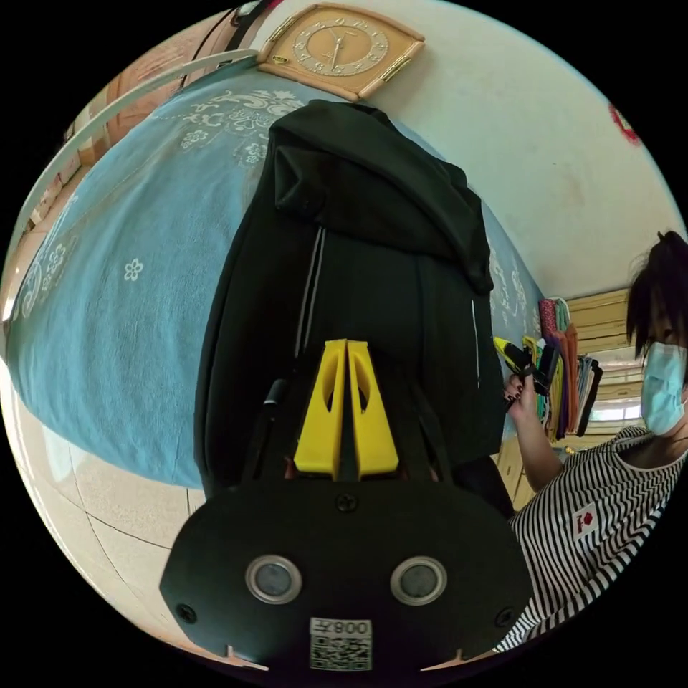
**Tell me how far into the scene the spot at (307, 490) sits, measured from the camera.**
The spot at (307, 490) sits about 5.0 cm away.

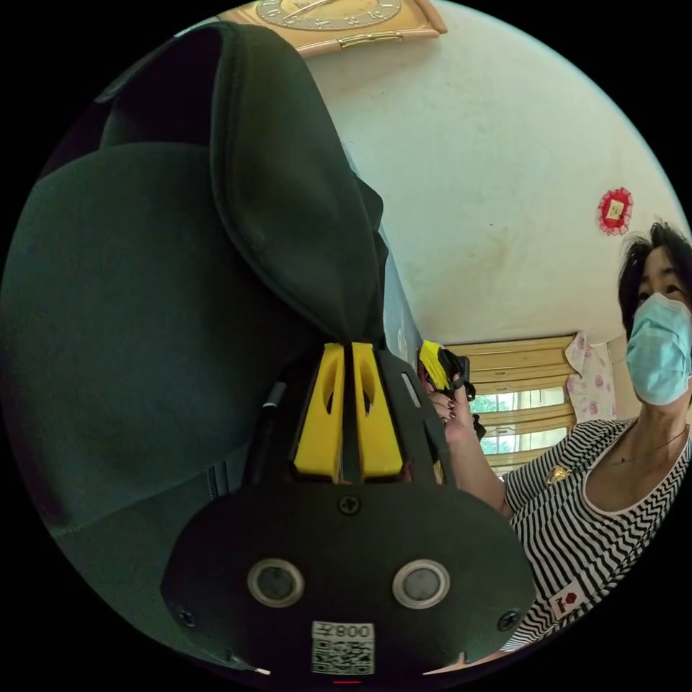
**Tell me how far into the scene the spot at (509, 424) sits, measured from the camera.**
The spot at (509, 424) sits about 138.8 cm away.

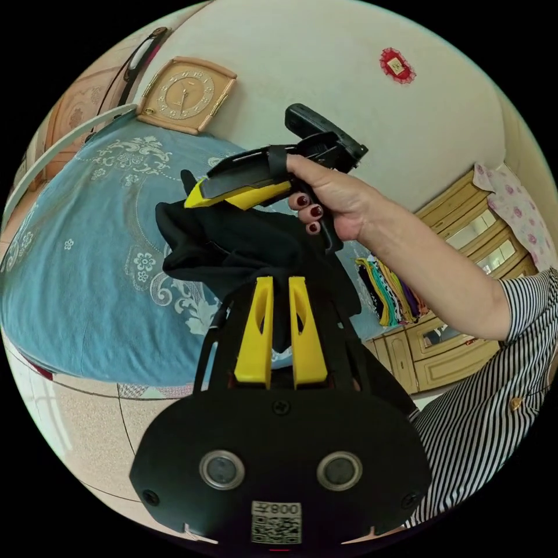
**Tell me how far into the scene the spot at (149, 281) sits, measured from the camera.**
The spot at (149, 281) sits about 22.1 cm away.

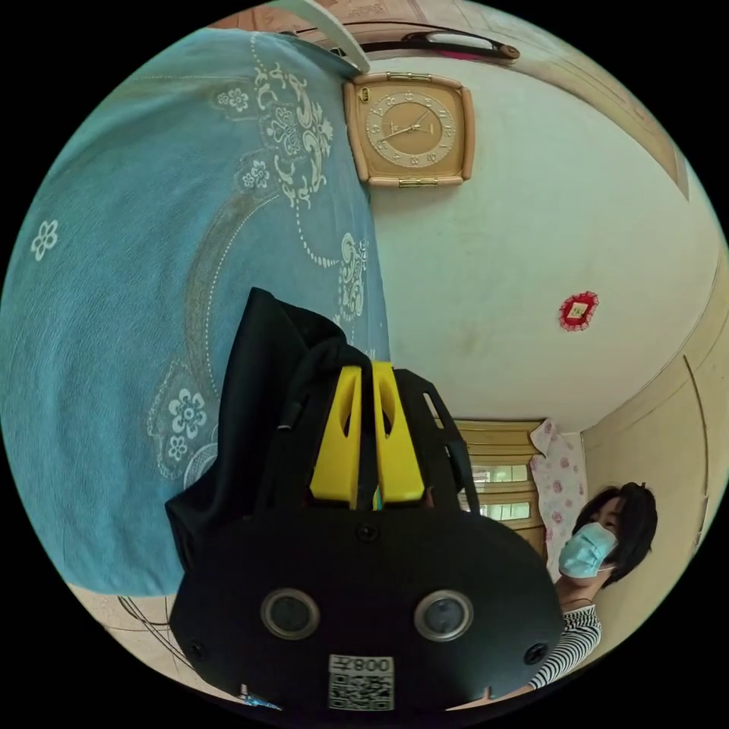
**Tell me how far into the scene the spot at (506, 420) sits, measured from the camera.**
The spot at (506, 420) sits about 196.2 cm away.

